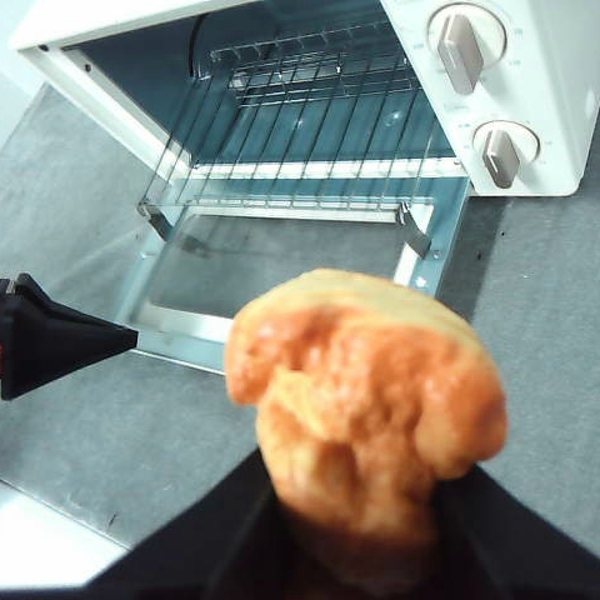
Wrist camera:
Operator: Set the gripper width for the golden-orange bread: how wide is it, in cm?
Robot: 4 cm
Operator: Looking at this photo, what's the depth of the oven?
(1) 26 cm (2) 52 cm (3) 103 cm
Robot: (1)
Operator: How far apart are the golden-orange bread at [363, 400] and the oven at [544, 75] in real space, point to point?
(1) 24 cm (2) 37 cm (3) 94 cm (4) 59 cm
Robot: (1)
